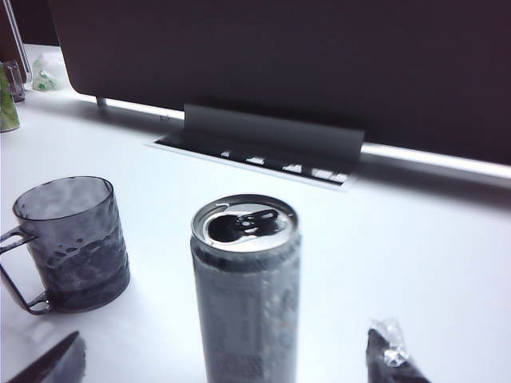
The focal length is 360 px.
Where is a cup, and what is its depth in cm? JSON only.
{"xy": [69, 229], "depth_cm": 28.1}
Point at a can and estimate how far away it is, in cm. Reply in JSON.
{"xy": [245, 239], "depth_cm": 16.6}
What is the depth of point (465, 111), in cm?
49.9
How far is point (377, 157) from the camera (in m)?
0.61
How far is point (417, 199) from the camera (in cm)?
48.2
